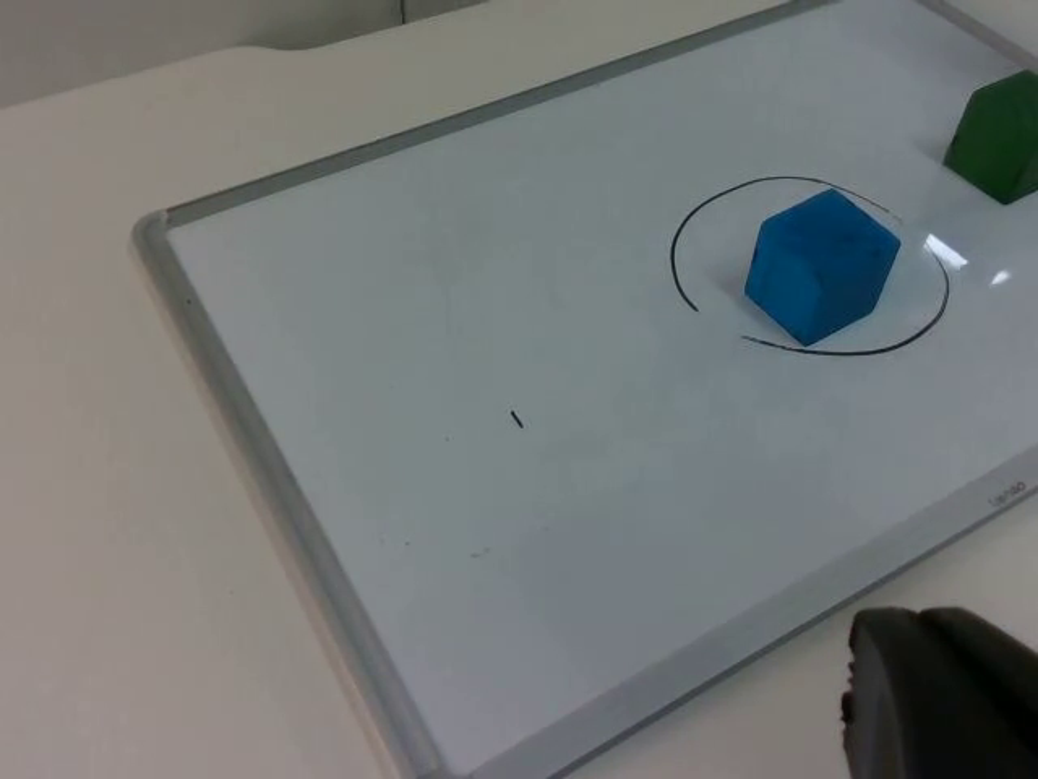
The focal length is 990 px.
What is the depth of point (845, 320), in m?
0.513
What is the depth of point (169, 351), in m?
0.512
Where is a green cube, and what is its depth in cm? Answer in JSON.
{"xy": [998, 137], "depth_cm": 56.7}
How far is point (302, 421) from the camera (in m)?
0.481
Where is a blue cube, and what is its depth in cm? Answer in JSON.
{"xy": [821, 266], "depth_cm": 47.6}
